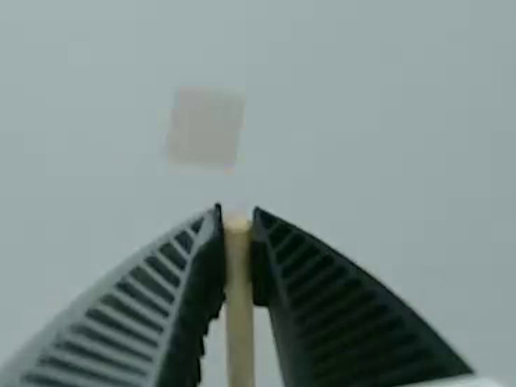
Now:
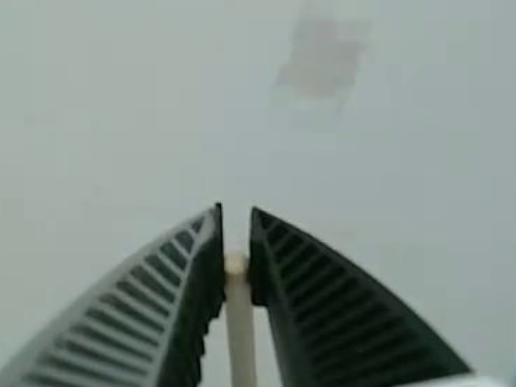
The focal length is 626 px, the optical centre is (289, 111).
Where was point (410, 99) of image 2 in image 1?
[293, 168]
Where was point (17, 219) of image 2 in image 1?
out of view
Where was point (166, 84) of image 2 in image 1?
[47, 204]
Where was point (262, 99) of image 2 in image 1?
[149, 199]
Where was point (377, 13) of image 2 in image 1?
[241, 95]
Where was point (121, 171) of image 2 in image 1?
[16, 306]
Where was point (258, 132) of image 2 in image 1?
[152, 233]
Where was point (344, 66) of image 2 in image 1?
[222, 150]
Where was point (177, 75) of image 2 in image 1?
[57, 194]
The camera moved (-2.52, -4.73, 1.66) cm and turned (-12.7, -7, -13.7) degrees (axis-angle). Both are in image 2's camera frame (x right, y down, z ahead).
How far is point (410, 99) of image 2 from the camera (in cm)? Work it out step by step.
Match in image 1: (293, 168)
Lens distortion: small
Corrected for the turn = (293, 168) rotated by (12.7, 7, 13.7) degrees = (373, 38)
Shift in y = 38 − 99 = -61 px
Pixels from centre = 38 − 111 = -73 px
Depth = (focal length × move down − pixels from centre × move ahead) / shift = (626 × (-4.73) − (-73) × 1.66) / (-61) = (-2960.98 − (-121.18)) / (-61) = -2839.8 / (-61) = 46.6 cm
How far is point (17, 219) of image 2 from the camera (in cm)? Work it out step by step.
Match in image 1: out of view, so can't triangulate
Depth ≈ 40.5 cm
